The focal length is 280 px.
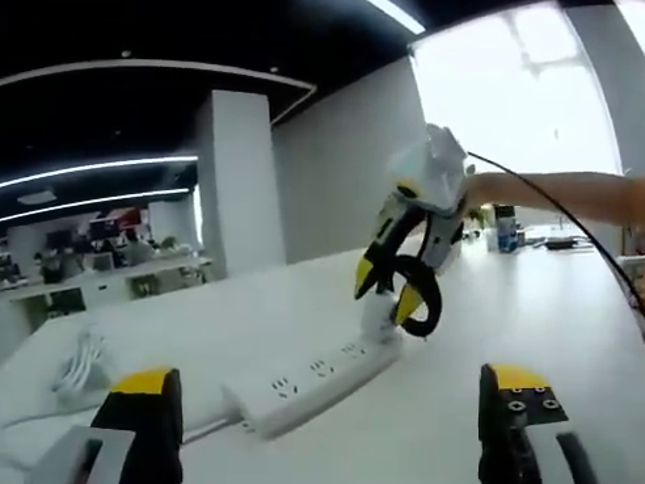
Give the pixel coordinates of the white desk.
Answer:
(416, 476)

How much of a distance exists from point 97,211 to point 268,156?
11.773 ft

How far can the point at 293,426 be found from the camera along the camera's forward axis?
0.657 ft

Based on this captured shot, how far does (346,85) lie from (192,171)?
3.272m

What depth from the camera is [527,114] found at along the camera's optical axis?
1.626 metres

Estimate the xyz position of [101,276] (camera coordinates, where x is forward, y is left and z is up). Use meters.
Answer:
(1.941, 2.025, -0.309)

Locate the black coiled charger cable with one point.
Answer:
[422,306]

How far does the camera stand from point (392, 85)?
244.8 cm

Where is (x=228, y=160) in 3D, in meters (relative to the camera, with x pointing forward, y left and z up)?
(2.732, 0.989, 0.857)

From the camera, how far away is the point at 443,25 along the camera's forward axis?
6.017 feet

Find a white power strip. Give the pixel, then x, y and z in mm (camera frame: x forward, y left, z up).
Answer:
(311,391), at (224, 10, -134)

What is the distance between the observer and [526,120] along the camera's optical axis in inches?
64.87

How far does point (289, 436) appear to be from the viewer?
0.189 meters

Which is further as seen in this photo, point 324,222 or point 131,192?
point 131,192

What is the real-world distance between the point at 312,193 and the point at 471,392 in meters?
3.443

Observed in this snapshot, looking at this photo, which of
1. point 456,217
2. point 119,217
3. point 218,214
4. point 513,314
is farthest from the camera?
point 119,217

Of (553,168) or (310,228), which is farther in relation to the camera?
(310,228)

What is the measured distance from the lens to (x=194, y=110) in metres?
2.985

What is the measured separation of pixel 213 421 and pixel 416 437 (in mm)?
181

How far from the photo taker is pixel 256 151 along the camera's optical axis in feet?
9.624
